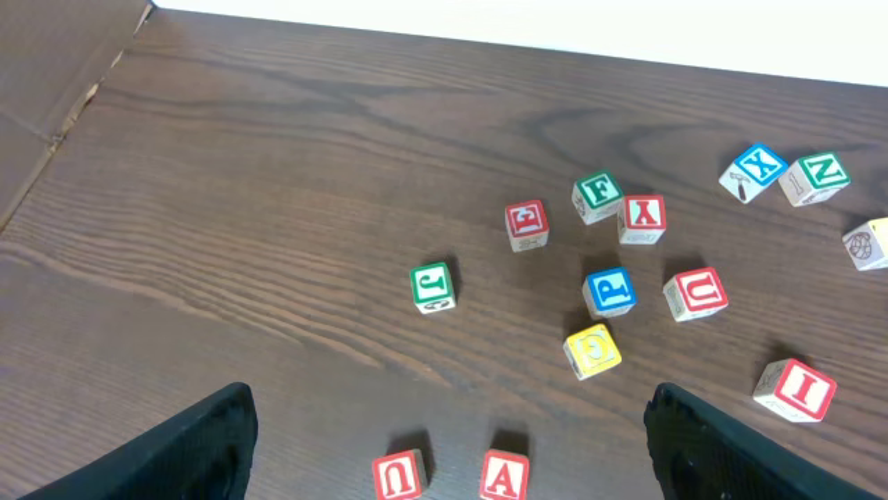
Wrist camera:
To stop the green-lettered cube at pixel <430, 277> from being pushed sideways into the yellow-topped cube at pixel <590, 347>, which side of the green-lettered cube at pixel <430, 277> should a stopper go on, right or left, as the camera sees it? right
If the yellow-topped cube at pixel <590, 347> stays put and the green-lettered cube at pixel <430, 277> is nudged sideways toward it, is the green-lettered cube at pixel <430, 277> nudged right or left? right
